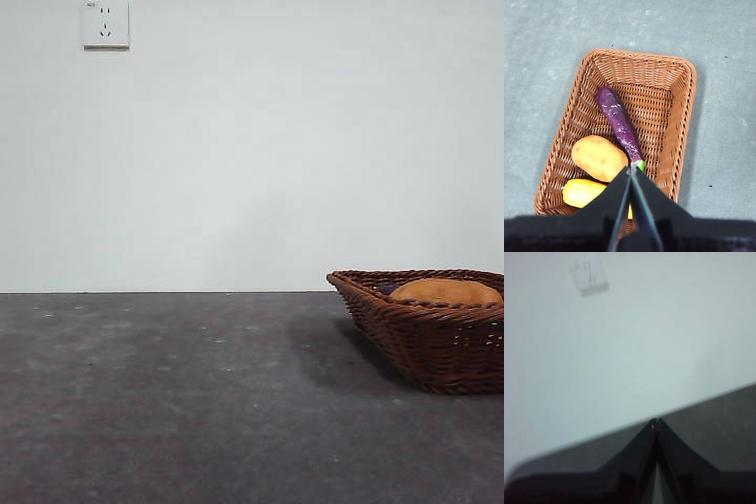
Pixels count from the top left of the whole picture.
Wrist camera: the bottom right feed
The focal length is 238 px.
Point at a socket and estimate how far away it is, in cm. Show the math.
Position in the image: (590, 277)
Opposite edges: (573, 279), (604, 270)
Apparent span = √((604 - 573)² + (279 - 270)²) = 32 px
Physical span ≈ 9.2 cm
Distance = focal length × physical span / apparent span = 238 × 9.2 / 32 = 68.4 cm
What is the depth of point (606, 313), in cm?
74.4
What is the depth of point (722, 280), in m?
0.803
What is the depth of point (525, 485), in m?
0.054
